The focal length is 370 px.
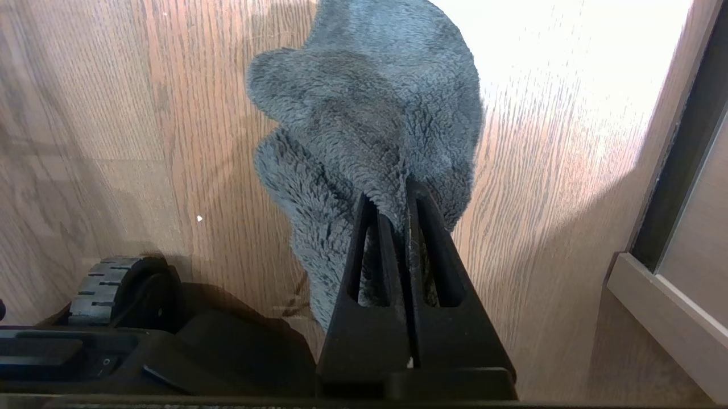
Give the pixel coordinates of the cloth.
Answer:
[369,113]

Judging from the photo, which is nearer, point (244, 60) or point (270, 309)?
point (244, 60)

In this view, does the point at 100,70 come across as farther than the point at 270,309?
No

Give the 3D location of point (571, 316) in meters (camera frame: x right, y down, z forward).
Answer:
(0.317, 0.163, 0.564)

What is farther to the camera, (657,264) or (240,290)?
(240,290)

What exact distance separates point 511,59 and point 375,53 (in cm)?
31.9

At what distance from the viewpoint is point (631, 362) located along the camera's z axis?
23.31 inches

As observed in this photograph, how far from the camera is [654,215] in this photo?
0.469m

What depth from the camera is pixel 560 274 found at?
1.758ft

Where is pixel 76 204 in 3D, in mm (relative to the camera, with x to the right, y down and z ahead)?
(-406, -8, 515)

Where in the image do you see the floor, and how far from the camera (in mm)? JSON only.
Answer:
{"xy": [113, 113], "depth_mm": 461}

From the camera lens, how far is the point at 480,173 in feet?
1.580

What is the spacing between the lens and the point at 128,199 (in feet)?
1.671

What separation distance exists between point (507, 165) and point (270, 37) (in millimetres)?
329

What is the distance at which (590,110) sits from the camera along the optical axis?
0.445 metres

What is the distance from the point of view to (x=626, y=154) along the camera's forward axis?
0.462 meters

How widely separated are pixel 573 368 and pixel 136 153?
0.738 metres

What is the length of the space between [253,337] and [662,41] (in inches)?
24.72

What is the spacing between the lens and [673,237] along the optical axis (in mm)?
439
